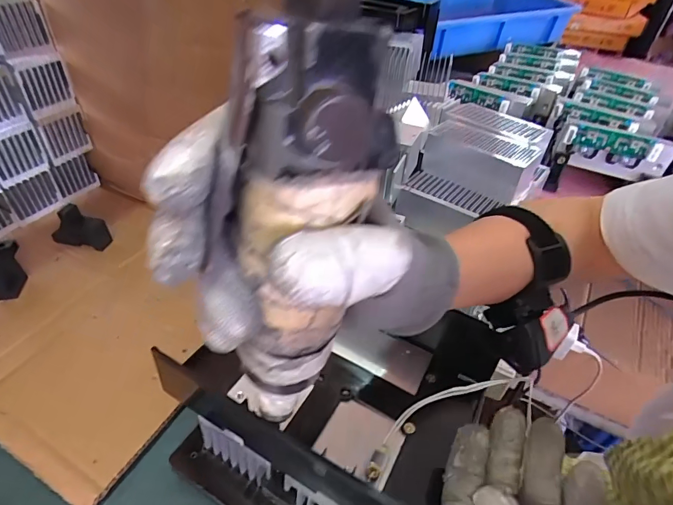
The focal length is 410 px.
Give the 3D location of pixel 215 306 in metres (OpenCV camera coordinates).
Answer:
(-0.039, 0.018, 0.132)

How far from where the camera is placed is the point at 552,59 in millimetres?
765

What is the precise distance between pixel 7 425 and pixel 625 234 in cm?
45.9

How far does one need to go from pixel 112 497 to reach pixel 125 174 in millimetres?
395

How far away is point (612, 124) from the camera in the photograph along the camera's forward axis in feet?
1.91

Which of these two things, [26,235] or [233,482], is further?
[26,235]

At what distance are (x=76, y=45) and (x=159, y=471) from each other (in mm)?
442

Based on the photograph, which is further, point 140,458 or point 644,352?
point 644,352

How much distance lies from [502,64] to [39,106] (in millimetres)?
715

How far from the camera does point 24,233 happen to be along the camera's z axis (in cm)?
46.8

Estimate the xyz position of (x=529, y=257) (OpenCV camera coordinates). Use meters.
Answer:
(0.122, 0.003, 0.265)

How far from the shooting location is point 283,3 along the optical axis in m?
0.10

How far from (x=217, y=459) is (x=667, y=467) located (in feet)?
0.82

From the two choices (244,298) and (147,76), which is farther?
(147,76)

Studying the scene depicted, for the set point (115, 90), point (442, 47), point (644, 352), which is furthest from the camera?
point (442, 47)

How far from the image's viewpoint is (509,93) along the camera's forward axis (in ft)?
2.15

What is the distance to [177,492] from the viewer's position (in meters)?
0.28

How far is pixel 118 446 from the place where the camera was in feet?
0.96

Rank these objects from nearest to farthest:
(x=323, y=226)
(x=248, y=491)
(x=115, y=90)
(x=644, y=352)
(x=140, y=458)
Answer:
1. (x=323, y=226)
2. (x=248, y=491)
3. (x=140, y=458)
4. (x=115, y=90)
5. (x=644, y=352)

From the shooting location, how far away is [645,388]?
69.5 cm

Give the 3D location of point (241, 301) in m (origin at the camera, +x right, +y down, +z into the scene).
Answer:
(-0.031, 0.016, 0.133)

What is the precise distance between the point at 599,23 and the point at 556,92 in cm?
61.4

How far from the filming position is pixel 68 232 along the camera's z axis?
442 millimetres
